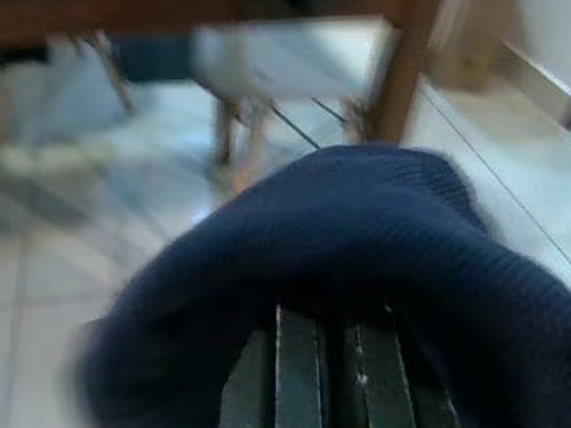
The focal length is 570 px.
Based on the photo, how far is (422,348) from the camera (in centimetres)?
7.8

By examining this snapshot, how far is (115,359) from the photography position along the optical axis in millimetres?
101

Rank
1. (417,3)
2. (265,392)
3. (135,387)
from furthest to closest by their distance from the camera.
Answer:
(417,3), (135,387), (265,392)

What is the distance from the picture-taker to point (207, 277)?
89 millimetres

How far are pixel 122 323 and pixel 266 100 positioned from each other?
78.9cm

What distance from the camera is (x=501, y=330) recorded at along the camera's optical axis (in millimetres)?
78

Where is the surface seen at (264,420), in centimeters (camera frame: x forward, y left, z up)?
(7.1, 0.3, -2.6)

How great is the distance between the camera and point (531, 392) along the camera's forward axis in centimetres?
8.2

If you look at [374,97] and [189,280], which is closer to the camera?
[189,280]

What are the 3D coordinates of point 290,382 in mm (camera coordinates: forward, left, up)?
(74, -1, -22)

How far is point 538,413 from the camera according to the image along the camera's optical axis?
0.275ft

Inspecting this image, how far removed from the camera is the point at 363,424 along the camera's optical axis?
69mm

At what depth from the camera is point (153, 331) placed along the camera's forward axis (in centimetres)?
9.6

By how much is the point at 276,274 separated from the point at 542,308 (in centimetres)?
3.7

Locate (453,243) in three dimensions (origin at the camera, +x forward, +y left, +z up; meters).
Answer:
(0.077, -0.023, -0.004)

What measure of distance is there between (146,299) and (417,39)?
0.490m

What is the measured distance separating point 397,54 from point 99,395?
49.1cm

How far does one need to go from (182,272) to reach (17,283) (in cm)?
110.9

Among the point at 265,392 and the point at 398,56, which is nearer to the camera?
the point at 265,392

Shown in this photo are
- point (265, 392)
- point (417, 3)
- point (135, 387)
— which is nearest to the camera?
point (265, 392)

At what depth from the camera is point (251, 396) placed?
74 mm
